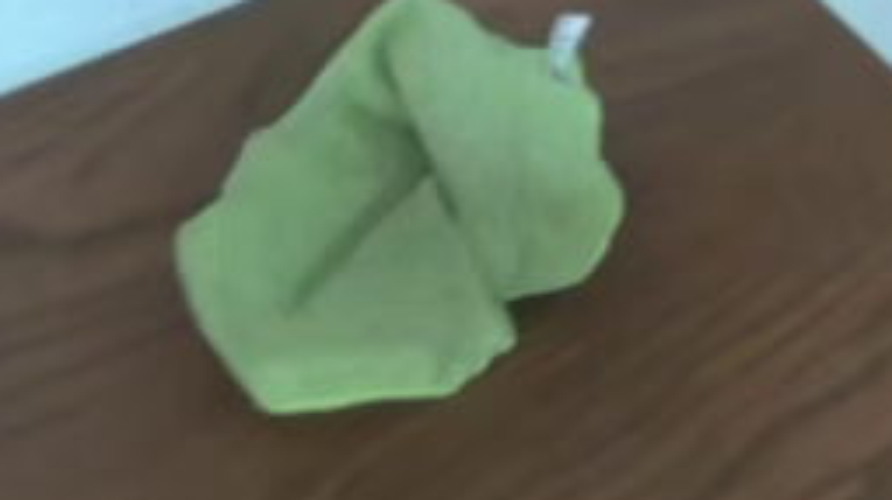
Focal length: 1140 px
Teleop here, how wide is the cloth @ (x=421, y=201) so I can set the jaws, in cm? 12.3
Please report the distance between the lens and the cloth @ (x=421, y=201). Use cm. 41.0
